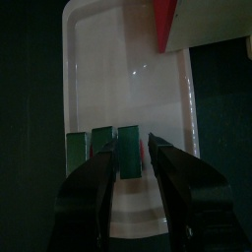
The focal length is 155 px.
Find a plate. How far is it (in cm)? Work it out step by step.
Location: (108, 69)
Endpoints: (64, 122), (195, 111)
Span in pixels = sqrt((195 - 64)^2 + (122 - 111)^2) = 131 px
True span: about 14.7 cm
Depth = focal length * true span / span in pixels = 155 * 14.7 / 131 = 17.4 cm
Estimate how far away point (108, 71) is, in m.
0.187
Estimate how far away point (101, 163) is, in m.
0.097
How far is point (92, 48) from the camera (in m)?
0.192
